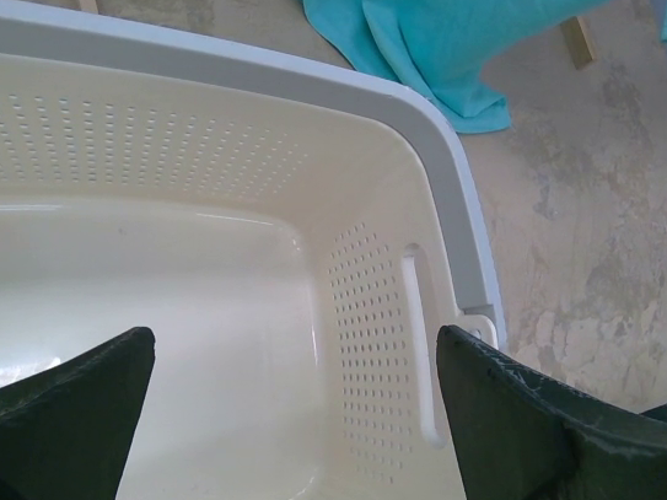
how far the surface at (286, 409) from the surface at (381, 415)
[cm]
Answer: 9.3 cm.
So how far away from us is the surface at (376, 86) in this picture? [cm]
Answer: 23.5 cm.
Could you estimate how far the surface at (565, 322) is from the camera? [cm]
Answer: 53.1 cm.
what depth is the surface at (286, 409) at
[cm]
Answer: 37.4 cm.
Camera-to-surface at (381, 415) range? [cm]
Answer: 31.3 cm.
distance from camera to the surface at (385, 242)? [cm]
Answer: 30.6 cm.
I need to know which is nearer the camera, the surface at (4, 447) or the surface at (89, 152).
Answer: The surface at (4, 447).
